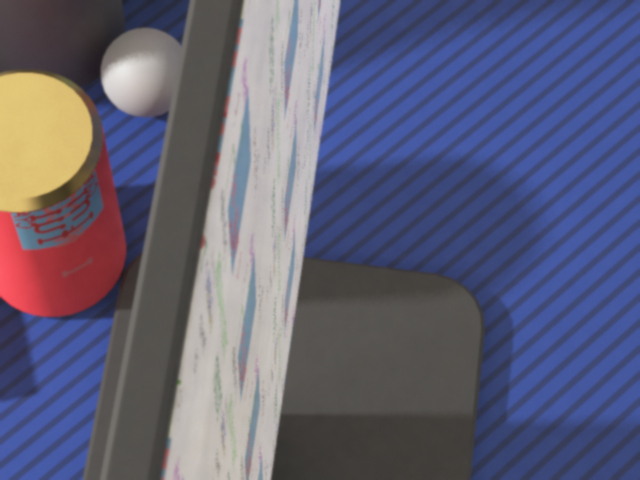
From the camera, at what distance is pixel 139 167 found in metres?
0.84

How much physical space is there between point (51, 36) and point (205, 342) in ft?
1.73

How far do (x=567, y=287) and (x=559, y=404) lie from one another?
0.06 meters

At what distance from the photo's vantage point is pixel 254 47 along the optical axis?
32.5 centimetres

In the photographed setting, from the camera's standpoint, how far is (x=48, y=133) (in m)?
0.71

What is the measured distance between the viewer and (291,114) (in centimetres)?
46.5

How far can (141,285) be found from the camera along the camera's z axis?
0.27 m

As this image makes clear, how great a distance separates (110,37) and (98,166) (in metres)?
0.15

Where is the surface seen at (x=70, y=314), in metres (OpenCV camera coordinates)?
(-0.115, 0.034, 0.800)

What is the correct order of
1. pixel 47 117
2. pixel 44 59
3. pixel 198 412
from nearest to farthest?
1. pixel 198 412
2. pixel 47 117
3. pixel 44 59

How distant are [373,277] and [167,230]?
0.54 metres

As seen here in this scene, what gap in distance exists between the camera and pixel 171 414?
0.27 metres

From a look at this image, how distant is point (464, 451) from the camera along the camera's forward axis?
2.530 feet

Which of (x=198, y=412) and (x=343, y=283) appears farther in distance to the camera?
(x=343, y=283)

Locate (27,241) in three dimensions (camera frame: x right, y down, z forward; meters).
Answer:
(-0.122, 0.001, 0.722)

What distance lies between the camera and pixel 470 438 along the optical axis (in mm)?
774

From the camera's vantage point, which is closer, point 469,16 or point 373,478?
point 373,478

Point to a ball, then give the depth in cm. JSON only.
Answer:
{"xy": [141, 71], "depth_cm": 81.3}
